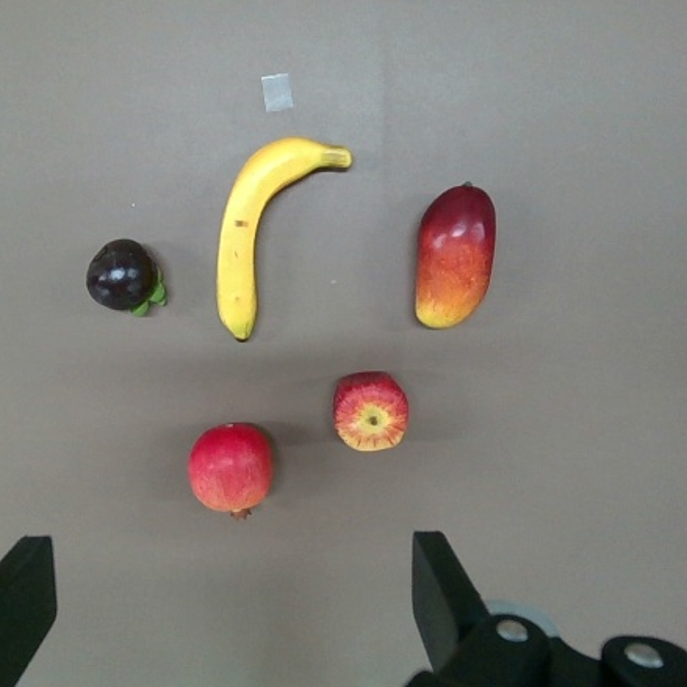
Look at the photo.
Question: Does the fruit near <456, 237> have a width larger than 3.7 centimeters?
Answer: Yes.

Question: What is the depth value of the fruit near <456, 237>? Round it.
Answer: About 48 centimeters.

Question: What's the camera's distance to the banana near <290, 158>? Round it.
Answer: About 50 centimeters.

